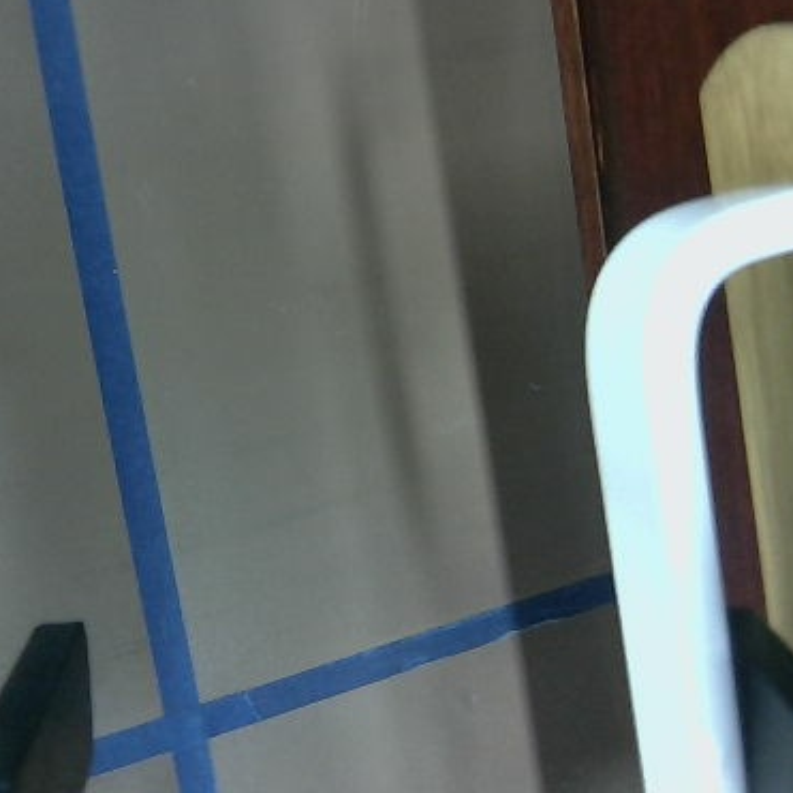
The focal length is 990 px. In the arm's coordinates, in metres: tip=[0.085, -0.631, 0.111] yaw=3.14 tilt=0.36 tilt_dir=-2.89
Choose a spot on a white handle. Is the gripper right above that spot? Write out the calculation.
White handle: at (667, 475)
Spot straight below the gripper: (215, 491)
Gap right in the image ≈ 0.024 m
Gap up in the image ≈ 0.032 m
Image right, in the arm's axes = (cos(yaw), sin(yaw)) = (cos(3.14), sin(3.14)) = (-1.000, 0.002)
Image up, in the arm's axes = (-sin(yaw), cos(yaw)) = (-0.002, -1.000)
Move = gap right × image right + gap up × image up = 0.024 × (-1.000, 0.002) + 0.032 × (-0.002, -1.000) = (-0.024, -0.032) m
Target = tip + move = (0.085, -0.631) + (-0.024, -0.032) = (0.061, -0.663) m
Distance to move = √((-0.024)² + (-0.032)²) = 0.040 m
Lined up (within 0.02 m)? 0.040 ≥ 0.02, so no
